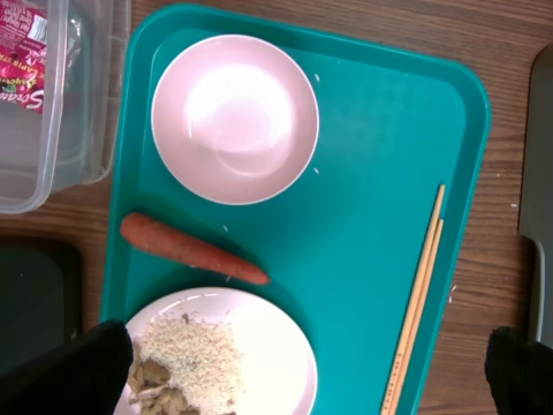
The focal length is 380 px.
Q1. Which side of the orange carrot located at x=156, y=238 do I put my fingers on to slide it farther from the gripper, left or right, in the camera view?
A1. right

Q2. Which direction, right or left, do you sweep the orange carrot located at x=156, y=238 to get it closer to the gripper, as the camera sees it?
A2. right

